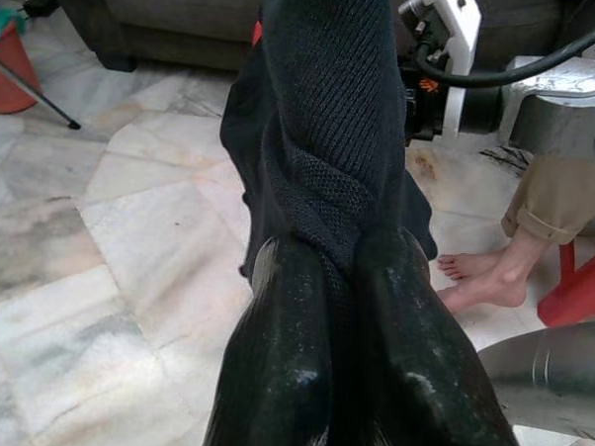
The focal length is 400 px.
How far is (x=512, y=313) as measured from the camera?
0.967 meters

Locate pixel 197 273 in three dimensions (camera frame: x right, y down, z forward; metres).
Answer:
(-0.251, 0.126, 1.010)

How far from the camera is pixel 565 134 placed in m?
0.267

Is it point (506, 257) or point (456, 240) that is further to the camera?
point (456, 240)

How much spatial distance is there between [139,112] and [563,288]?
135.7 cm

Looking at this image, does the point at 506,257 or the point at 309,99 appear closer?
the point at 309,99

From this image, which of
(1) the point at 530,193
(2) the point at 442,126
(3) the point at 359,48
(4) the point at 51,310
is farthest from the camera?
(4) the point at 51,310

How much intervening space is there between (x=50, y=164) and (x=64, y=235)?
11.73 inches

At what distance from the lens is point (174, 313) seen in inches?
37.28

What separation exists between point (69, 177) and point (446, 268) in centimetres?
111.2

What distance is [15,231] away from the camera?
1088mm

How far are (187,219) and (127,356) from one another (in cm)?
38.7

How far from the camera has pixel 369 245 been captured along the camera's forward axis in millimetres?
75

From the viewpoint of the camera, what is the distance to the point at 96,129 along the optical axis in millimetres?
1335

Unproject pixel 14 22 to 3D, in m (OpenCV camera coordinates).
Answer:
(-0.888, -0.630, 1.276)

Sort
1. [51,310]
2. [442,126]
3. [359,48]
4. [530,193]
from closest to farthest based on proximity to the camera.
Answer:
[359,48] < [442,126] < [530,193] < [51,310]

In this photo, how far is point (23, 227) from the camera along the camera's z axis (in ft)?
3.593

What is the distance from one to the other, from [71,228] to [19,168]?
327mm

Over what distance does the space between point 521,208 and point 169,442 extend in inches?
32.85

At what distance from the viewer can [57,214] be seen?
1.122m

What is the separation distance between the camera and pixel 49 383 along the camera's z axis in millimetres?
856

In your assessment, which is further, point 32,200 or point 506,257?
point 32,200

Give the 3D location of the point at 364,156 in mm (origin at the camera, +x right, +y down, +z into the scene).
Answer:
(14, -14, 84)
